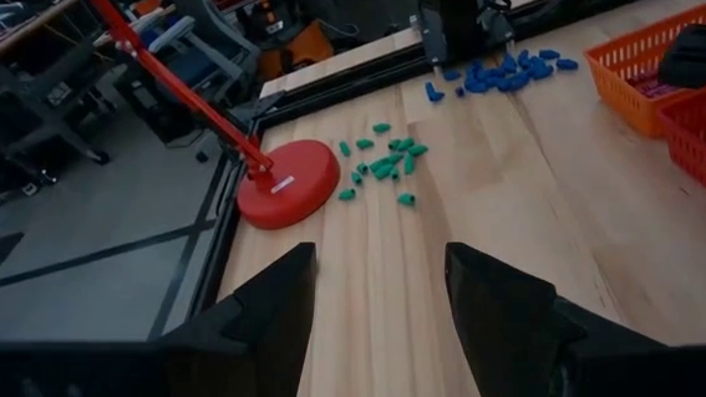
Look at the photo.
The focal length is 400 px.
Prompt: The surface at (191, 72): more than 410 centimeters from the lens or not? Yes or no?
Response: no

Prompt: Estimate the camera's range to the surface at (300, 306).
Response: 8 centimeters

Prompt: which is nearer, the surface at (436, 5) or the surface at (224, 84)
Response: the surface at (436, 5)

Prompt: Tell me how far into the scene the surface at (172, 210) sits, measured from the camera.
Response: 233 centimeters

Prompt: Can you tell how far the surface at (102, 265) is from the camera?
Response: 221 centimeters

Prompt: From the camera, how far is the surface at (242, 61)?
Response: 215 centimeters

